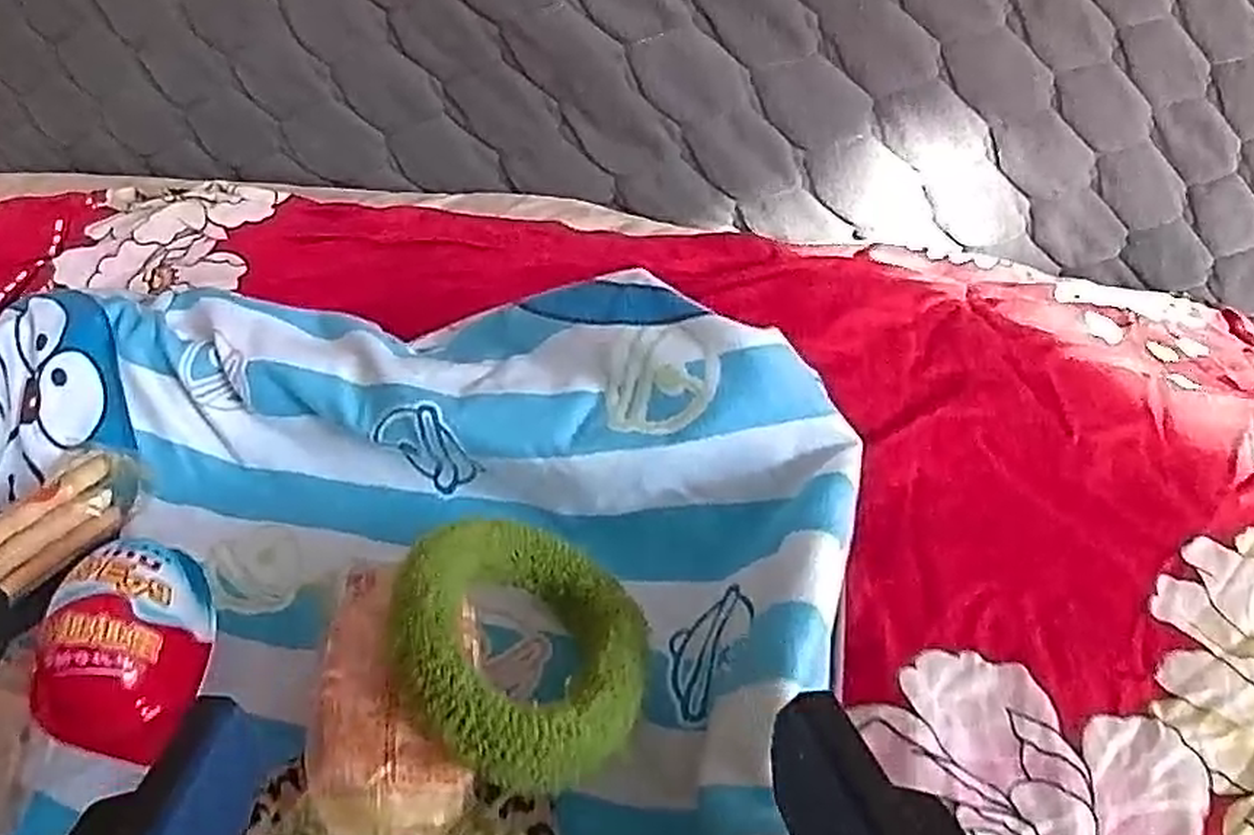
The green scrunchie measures 0.068 meters across.
